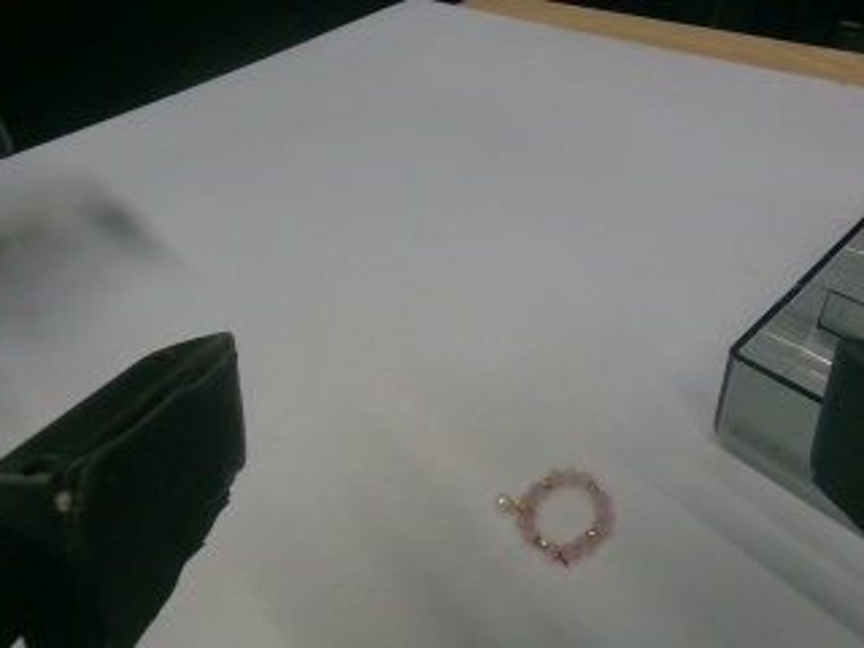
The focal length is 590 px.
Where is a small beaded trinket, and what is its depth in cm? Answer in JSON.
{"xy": [565, 552], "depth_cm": 16.3}
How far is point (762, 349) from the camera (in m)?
0.162
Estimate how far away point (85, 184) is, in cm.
36.9
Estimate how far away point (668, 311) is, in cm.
22.5
